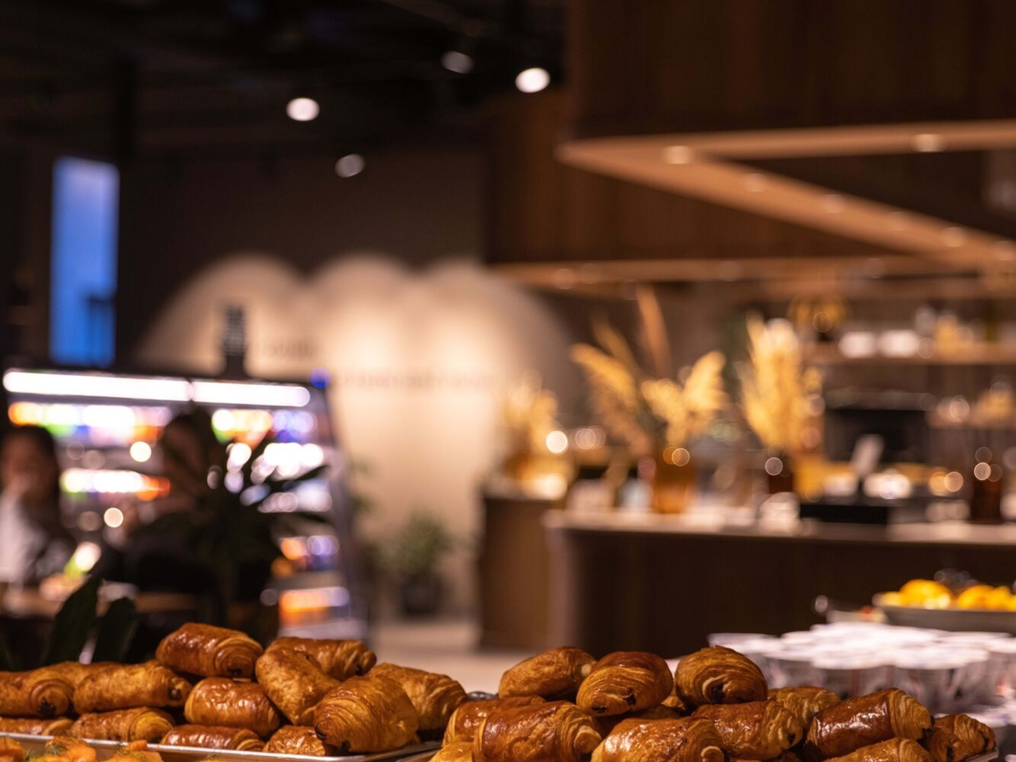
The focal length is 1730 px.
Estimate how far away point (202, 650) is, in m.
2.363
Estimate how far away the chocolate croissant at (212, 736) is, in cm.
219.7
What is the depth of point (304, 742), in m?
2.143
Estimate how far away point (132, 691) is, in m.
2.350
